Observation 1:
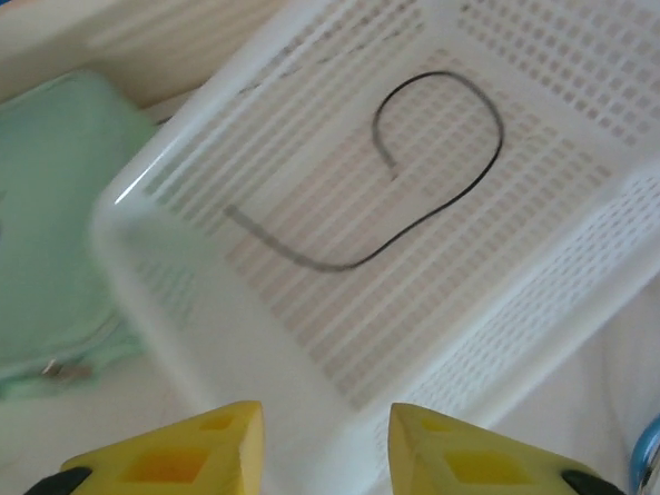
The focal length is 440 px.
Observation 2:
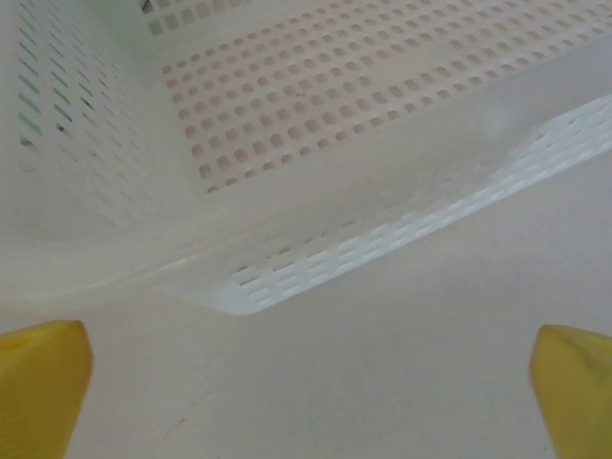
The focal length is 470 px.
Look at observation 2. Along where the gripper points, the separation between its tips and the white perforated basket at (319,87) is 7.0 in.
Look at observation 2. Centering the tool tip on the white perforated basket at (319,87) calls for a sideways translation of 0.2 in to the right.
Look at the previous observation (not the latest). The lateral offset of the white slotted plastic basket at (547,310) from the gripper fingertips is 4.7 in to the right.
